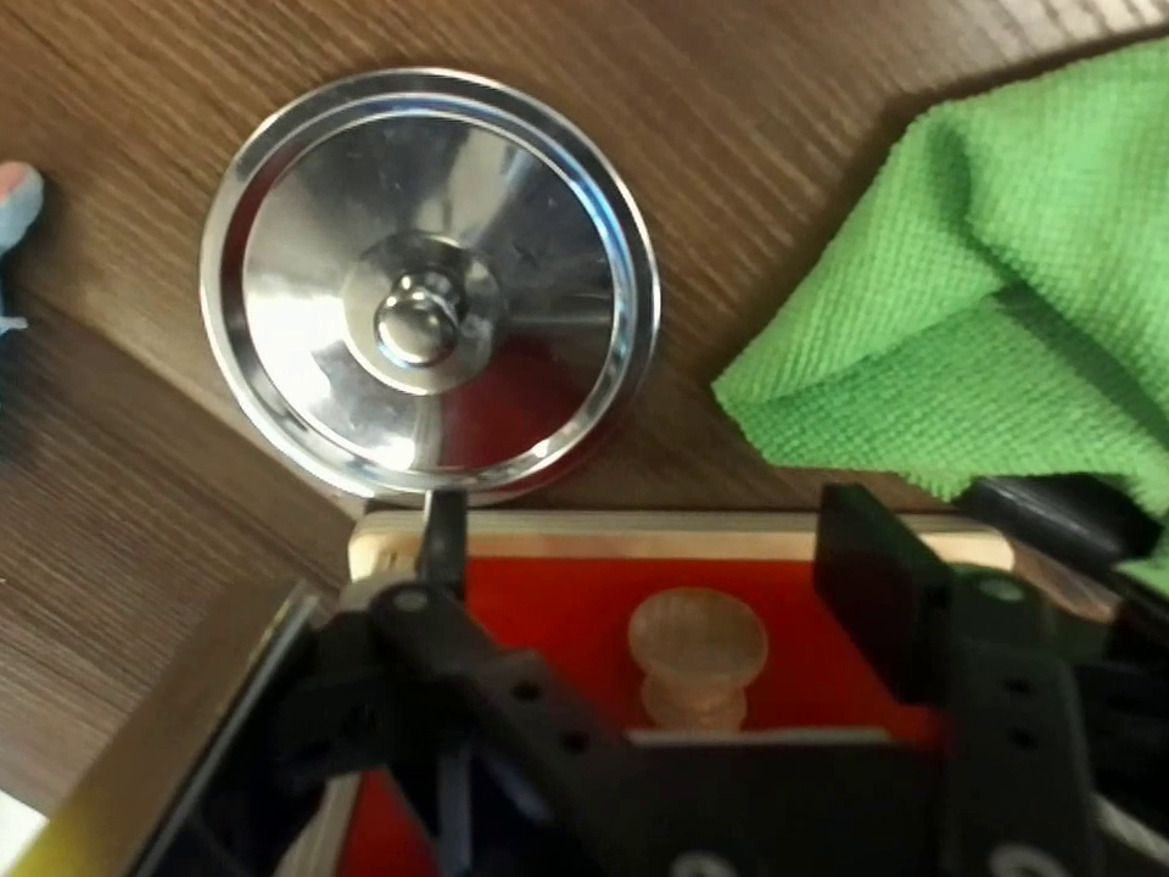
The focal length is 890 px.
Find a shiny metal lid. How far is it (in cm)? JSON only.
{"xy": [331, 280], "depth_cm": 19.4}
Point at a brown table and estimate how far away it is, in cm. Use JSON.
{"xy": [127, 414], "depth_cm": 21.7}
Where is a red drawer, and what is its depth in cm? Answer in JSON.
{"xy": [564, 616], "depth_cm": 18.3}
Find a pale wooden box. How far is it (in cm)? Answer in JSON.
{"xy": [599, 534], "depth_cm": 20.2}
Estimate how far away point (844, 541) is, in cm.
15.4
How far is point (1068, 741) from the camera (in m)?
0.083
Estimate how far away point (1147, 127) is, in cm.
14.7
